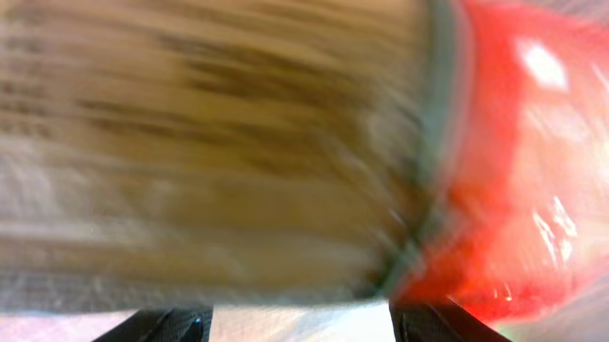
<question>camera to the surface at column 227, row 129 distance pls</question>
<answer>113 millimetres</answer>
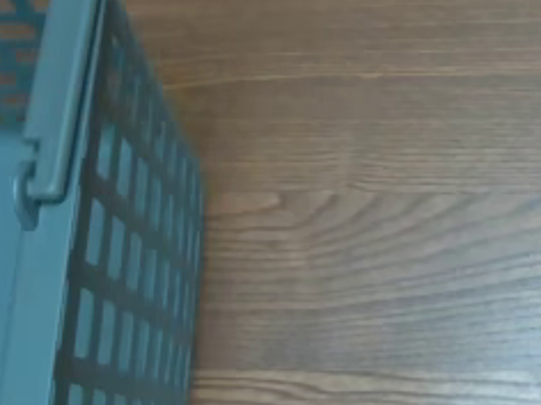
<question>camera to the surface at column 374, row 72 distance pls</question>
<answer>544 millimetres</answer>
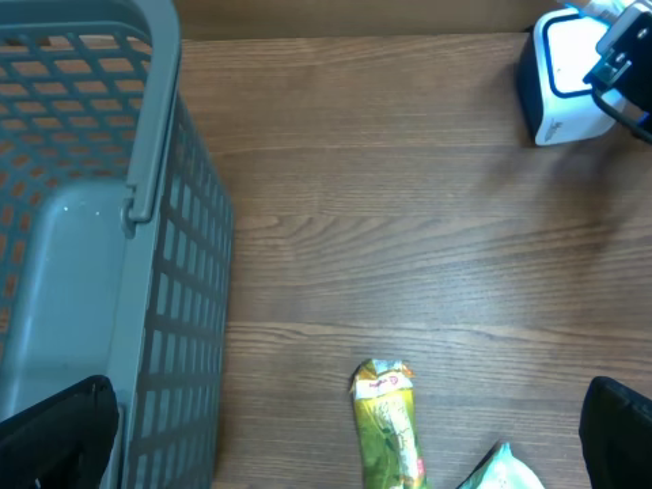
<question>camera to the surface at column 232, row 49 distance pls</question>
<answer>603 millimetres</answer>
